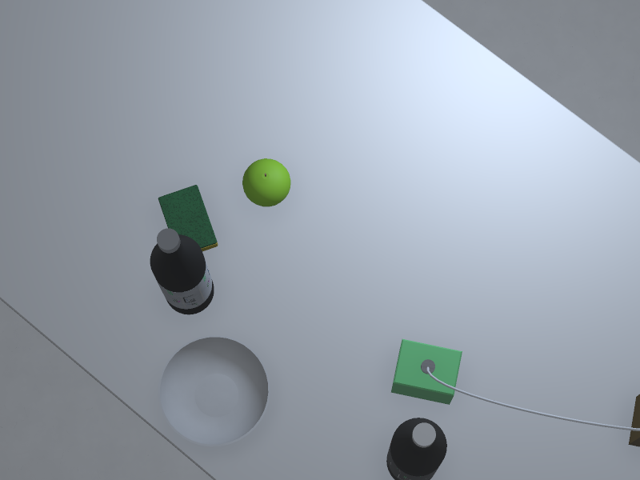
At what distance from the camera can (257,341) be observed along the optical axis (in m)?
2.211

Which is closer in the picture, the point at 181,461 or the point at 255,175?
the point at 255,175

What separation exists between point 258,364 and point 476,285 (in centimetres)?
35.7

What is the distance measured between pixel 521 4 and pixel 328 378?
129.9 centimetres

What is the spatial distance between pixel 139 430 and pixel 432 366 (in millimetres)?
1016

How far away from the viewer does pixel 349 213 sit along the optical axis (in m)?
2.263

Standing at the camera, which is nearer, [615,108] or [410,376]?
[410,376]

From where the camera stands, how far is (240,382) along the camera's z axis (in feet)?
7.185

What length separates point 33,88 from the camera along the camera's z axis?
2.322m

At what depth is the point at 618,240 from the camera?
224.7 centimetres

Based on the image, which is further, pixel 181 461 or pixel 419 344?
pixel 181 461

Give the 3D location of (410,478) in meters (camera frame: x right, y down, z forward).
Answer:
(0.127, 0.336, 2.050)

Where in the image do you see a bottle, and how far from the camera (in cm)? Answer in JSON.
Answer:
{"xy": [182, 272], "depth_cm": 202.1}

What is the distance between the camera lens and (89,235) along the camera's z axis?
2.257 meters

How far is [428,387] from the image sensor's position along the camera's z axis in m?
2.102

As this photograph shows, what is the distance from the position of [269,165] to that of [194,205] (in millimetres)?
133

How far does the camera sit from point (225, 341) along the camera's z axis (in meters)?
2.173

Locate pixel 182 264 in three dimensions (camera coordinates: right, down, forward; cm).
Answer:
(-19.1, 3.4, 200.9)
